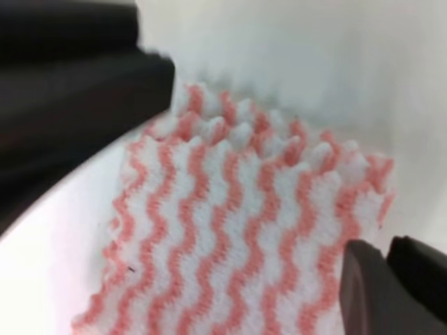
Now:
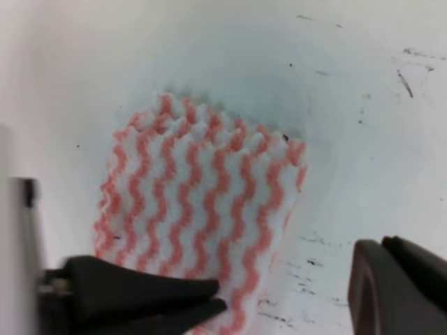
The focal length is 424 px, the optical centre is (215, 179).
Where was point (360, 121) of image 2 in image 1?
out of view
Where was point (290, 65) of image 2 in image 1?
out of view
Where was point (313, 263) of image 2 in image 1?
out of view
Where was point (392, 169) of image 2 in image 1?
out of view
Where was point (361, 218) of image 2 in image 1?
out of view
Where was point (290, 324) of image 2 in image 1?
out of view
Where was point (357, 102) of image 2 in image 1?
out of view
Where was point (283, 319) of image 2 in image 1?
out of view
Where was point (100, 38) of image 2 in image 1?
out of view
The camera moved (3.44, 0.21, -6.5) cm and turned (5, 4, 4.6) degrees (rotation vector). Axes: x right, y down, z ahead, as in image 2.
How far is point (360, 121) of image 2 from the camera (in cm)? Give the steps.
In image 1: out of view, so can't triangulate
Depth ≈ 20.7 cm
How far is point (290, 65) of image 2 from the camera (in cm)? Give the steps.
In image 1: out of view, so can't triangulate
Depth ≈ 21.8 cm
